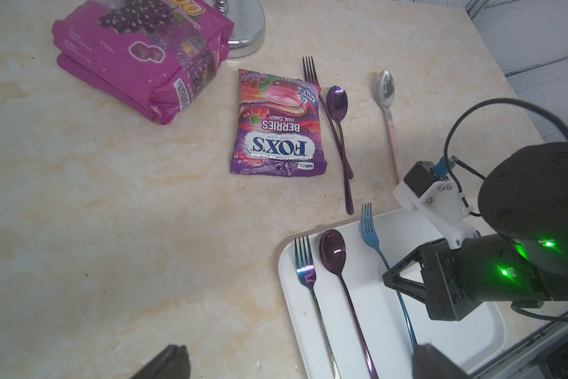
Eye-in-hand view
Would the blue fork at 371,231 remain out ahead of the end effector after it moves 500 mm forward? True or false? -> False
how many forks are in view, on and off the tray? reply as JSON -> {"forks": 3}
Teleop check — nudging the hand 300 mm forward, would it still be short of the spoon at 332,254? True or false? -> False
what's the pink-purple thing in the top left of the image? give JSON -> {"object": "pink-purple plastic package"}
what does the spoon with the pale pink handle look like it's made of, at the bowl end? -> The bowl end looks like shiny metal.
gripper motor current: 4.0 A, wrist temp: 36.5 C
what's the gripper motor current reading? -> The gripper motor current is 4.0 A.
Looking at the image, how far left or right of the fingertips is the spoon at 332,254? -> 54 mm right
